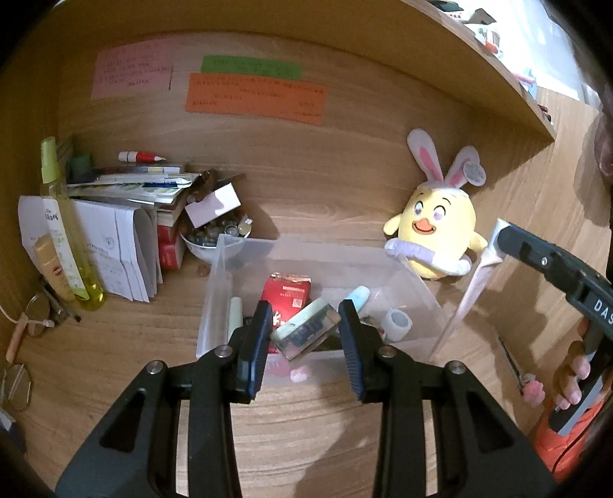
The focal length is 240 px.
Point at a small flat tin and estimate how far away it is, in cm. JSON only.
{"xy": [307, 331], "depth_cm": 10.3}
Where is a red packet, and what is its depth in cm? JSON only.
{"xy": [286, 293], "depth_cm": 27.8}
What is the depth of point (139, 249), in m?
0.210
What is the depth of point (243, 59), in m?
0.247
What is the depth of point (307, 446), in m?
0.160
